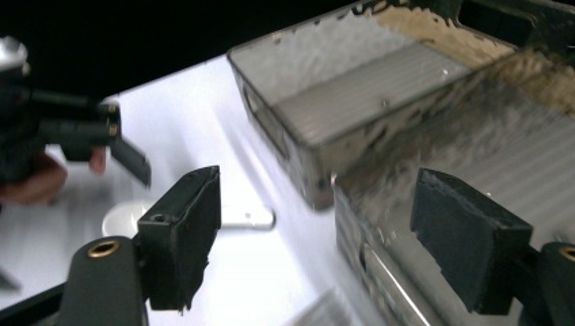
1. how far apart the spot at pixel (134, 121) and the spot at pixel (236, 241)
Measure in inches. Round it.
9 inches
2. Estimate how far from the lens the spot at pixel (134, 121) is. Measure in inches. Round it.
14 inches
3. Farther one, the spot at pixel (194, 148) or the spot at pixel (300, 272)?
the spot at pixel (194, 148)
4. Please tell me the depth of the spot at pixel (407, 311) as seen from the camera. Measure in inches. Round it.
5 inches
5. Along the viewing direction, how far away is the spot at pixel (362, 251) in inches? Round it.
6 inches
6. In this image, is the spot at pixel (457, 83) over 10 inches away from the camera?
no
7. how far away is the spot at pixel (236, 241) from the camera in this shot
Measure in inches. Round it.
9 inches
